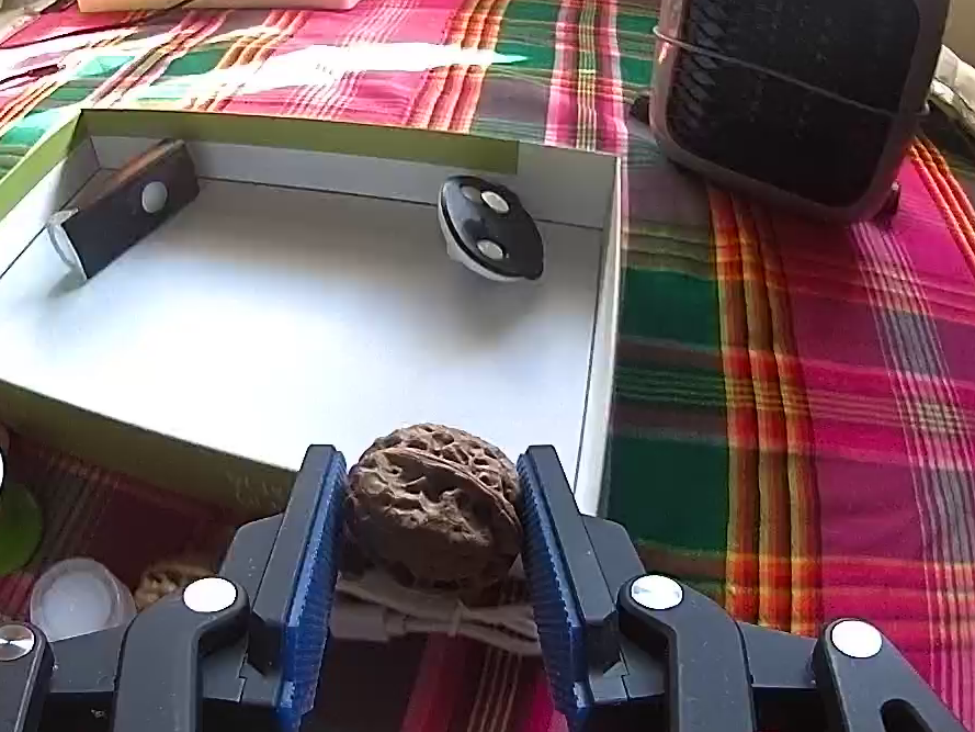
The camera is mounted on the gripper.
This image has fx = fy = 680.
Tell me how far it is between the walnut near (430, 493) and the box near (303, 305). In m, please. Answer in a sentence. From the walnut near (430, 493) to the box near (303, 305) it is 0.14m.
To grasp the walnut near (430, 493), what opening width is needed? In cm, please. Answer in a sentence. The span of the walnut near (430, 493) from edge to edge is 3cm.
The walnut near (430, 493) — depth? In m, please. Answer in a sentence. From the viewpoint of this photo, the walnut near (430, 493) is 0.11m away.
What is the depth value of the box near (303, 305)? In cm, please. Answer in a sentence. Looking through the camera, the box near (303, 305) is about 23cm away.
